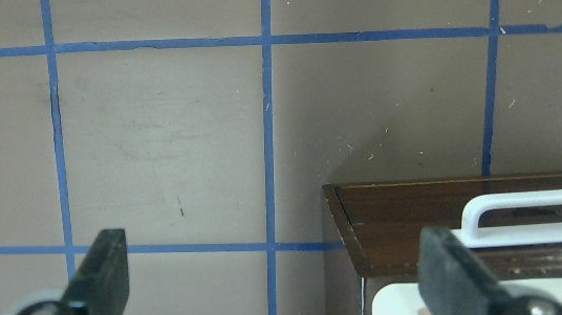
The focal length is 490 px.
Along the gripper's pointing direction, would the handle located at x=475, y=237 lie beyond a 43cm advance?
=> No
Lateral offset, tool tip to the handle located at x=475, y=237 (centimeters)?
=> Right: 16.5cm
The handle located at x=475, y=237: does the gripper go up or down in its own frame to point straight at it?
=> Down
